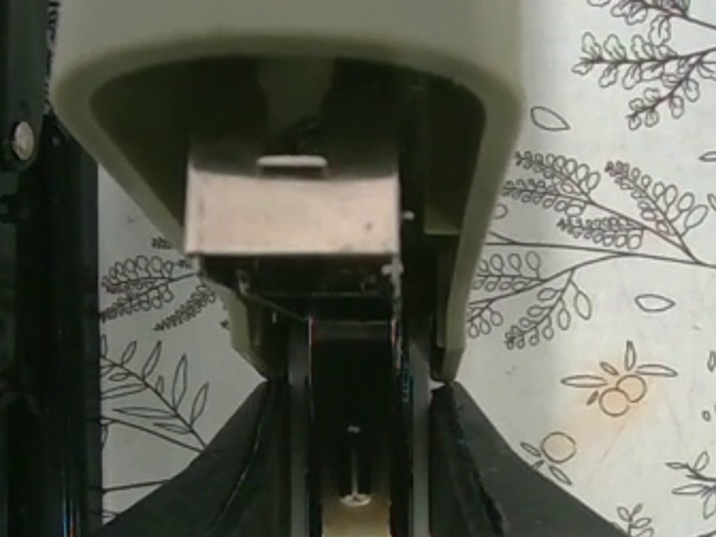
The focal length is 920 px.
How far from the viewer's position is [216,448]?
110 mm

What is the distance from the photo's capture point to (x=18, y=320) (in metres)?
0.15

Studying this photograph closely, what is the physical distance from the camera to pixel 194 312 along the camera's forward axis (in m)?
0.17

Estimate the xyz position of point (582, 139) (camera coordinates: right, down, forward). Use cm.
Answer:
(3.9, -2.2, 16.0)

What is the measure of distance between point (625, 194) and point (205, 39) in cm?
11.6

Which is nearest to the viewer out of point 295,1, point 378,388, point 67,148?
point 295,1

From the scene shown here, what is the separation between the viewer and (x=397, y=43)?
60 millimetres

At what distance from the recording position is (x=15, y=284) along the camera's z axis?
147 millimetres

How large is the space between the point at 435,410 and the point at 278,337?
2.5 centimetres

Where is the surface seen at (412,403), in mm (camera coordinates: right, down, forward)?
(8, 19, 128)

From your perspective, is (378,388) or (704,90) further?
(704,90)

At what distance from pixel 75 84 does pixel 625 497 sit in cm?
13.1

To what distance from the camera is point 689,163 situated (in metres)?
0.16

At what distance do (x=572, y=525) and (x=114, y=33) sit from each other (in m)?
0.06

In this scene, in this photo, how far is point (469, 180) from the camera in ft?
0.26

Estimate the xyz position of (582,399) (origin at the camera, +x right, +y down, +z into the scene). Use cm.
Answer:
(4.0, 2.3, 16.3)

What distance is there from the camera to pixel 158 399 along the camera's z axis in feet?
0.55

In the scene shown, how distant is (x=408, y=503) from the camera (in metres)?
0.13

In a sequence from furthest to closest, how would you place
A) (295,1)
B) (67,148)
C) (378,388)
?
(67,148), (378,388), (295,1)

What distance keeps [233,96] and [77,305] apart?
9.8cm

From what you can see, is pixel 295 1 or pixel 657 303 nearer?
pixel 295 1
